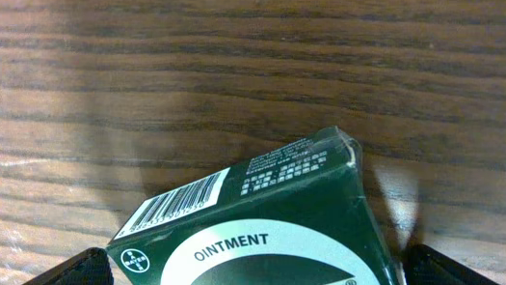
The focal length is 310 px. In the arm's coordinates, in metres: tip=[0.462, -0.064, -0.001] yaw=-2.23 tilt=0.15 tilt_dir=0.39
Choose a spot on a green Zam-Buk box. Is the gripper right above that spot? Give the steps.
Green Zam-Buk box: pixel (252, 248)
Where the gripper would land: (248, 263)
Offset right in the picture: about 0.003 m
Offset up in the picture: about 0.020 m
Picture right, in the arm's axes = (cos(yaw), sin(yaw)) = (cos(-2.23), sin(-2.23)) = (-0.612, -0.790)
Picture up, in the arm's axes = (-sin(yaw), cos(yaw)) = (0.790, -0.612)
Move = offset right * picture right + offset up * picture up = 0.003 * (-0.612, -0.790) + 0.020 * (0.790, -0.612) = (0.014, -0.015) m
Target = tip + move = (0.462, -0.064) + (0.014, -0.015) = (0.476, -0.079) m
Distance to move = sqrt(0.014^2 + (-0.015)^2) = 0.021 m
Lined up (within 0.02 m)? 0.021 >= 0.02, so no
